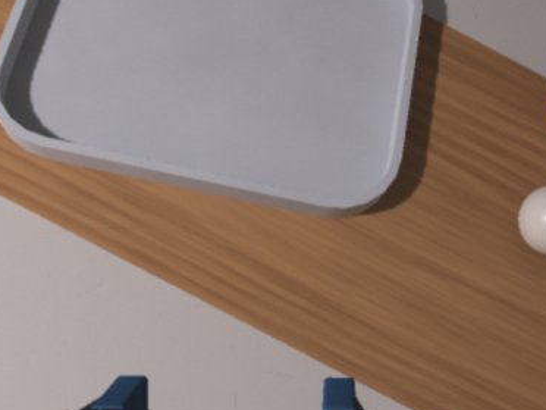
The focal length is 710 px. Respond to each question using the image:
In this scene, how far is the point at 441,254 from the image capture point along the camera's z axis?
1.403 feet

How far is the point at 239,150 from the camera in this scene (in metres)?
0.435

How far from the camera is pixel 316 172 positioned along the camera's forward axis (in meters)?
0.435

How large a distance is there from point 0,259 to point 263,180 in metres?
0.151

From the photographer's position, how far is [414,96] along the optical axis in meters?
0.463

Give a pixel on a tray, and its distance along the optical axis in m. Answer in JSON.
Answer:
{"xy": [216, 65], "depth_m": 0.452}

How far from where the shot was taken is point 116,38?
0.452 meters

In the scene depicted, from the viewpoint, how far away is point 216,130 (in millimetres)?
438

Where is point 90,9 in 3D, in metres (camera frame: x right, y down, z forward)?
(-0.113, -0.122, 0.457)

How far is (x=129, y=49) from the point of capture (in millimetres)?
450

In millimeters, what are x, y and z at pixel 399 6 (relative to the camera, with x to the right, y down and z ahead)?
(87, -136, 481)

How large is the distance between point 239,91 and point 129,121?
69 mm

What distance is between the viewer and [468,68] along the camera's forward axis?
47.4cm
